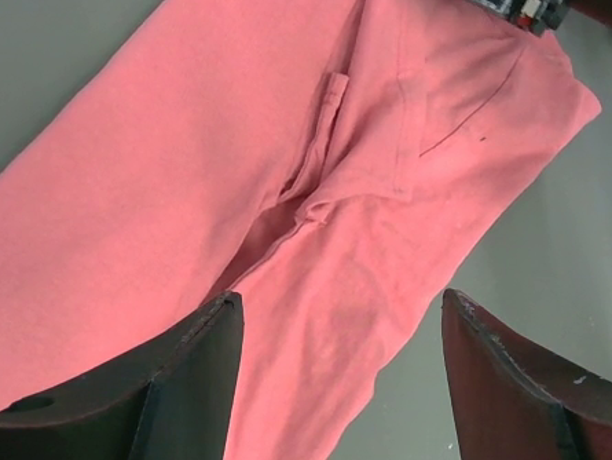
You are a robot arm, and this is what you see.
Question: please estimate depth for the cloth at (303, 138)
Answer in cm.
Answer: 32.0 cm.

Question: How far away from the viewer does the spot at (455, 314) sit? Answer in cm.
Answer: 12.9 cm.

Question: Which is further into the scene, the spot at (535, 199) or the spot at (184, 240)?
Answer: The spot at (535, 199).

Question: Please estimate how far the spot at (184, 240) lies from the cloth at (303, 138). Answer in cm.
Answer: 9.1 cm.

